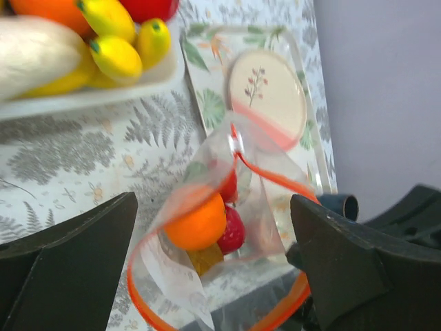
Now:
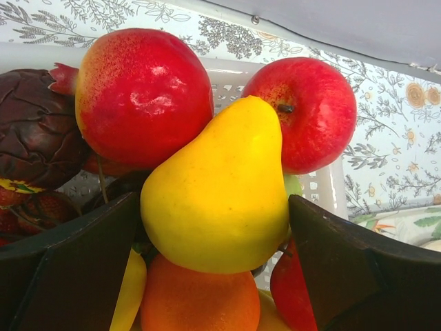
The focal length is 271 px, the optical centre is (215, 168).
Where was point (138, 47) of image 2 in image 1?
out of view
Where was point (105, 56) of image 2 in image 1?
out of view
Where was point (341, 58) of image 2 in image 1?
out of view
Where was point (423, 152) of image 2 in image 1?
out of view
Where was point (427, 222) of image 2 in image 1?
[252, 41]
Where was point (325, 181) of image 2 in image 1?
out of view
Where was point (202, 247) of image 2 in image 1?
out of view
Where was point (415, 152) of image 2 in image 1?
out of view
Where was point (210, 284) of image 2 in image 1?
out of view
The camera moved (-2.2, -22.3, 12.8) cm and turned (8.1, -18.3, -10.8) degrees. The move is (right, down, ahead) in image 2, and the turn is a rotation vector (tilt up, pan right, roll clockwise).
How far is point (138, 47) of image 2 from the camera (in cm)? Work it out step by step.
Same point in image 1: out of view, so can't triangulate
Depth by eye ~ 12.3 cm
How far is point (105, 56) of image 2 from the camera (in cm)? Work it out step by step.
Same point in image 1: out of view, so can't triangulate
Depth by eye ~ 12.1 cm
